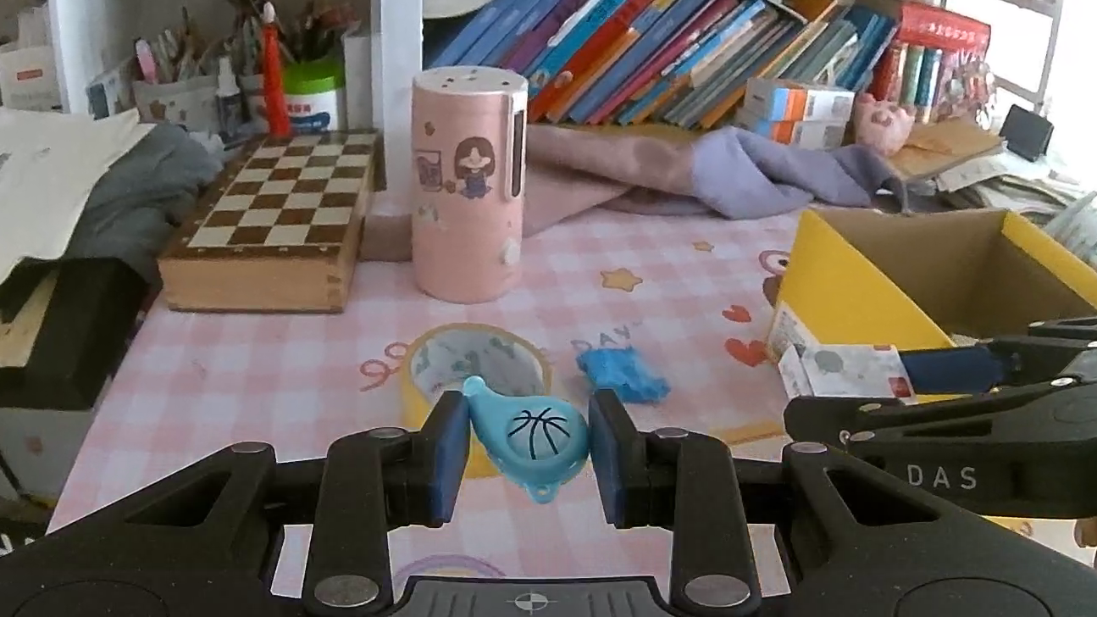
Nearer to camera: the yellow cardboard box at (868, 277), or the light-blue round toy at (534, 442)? the light-blue round toy
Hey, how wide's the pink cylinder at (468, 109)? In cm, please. ~7.6 cm
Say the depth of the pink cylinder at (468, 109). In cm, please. ~40.4 cm
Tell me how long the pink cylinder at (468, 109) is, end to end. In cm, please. ~17.4 cm
